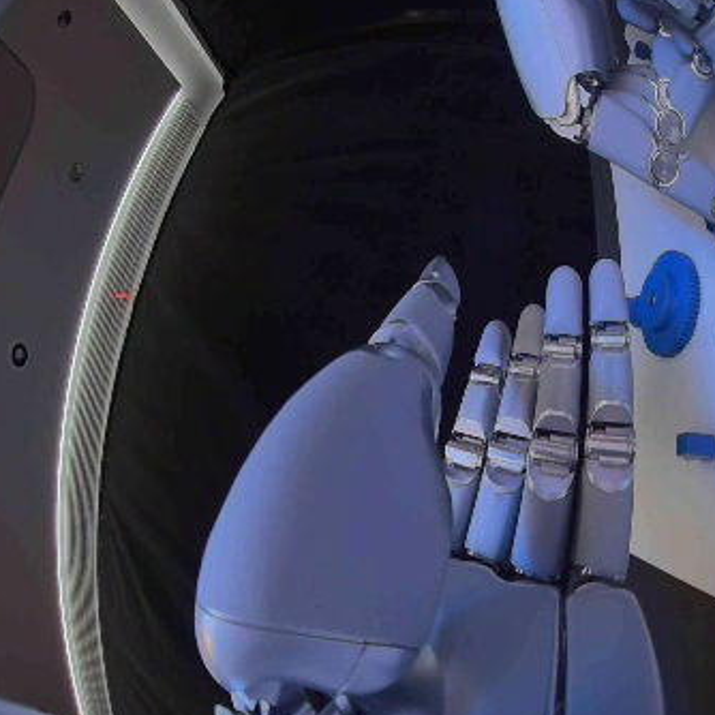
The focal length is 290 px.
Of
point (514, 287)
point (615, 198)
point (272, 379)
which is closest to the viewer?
point (615, 198)

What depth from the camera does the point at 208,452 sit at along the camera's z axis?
0.773 m

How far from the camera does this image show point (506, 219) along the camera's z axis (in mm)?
586

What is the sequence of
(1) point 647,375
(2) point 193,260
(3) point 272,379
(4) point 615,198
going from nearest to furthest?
(1) point 647,375 → (4) point 615,198 → (3) point 272,379 → (2) point 193,260

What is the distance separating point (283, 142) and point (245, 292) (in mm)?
478

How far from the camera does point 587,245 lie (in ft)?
1.630

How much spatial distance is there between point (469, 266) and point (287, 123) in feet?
2.765

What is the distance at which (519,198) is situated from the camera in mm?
586

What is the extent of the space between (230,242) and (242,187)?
0.194 m

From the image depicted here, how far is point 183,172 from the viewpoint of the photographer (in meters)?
1.272

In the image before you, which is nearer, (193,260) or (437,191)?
(437,191)

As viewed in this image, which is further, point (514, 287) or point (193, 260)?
point (193, 260)

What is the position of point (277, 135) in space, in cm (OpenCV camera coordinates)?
(-31.9, -66.1, 97.5)

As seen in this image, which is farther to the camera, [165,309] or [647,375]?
[165,309]

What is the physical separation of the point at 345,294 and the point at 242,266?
0.385 metres

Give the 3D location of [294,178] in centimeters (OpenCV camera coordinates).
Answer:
(-21.0, -45.2, 86.6)

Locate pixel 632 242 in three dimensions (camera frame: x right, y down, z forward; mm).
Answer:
(254, -96, 188)

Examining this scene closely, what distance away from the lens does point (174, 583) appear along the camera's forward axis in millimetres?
756

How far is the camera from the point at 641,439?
0.150 m

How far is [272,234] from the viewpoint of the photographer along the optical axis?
83.9 cm

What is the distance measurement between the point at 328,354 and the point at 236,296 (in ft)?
1.234

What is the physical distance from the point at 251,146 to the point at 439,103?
72.3 cm

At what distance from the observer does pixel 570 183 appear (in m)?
0.546
